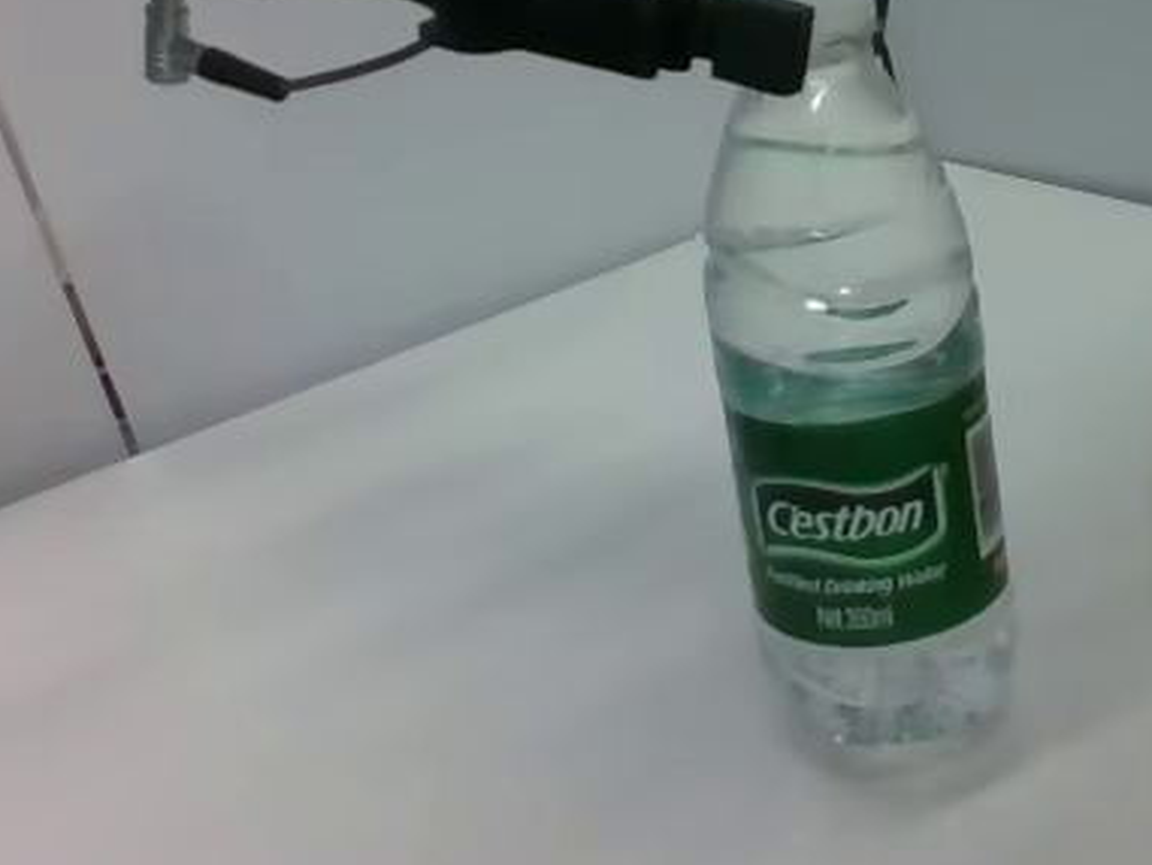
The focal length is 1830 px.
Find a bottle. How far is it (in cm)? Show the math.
Location: (842, 303)
Edge pixels: (717, 372), (980, 332)
Span in pixels = √((980 − 717)² + (372 − 332)²) = 266 px
Physical span ≈ 5.9 cm
Distance from the camera = focal length × physical span ÷ span in pixels = 1830 × 5.9 ÷ 266 = 40.6 cm
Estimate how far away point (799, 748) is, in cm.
45.2
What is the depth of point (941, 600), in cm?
40.6
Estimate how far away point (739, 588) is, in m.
0.54
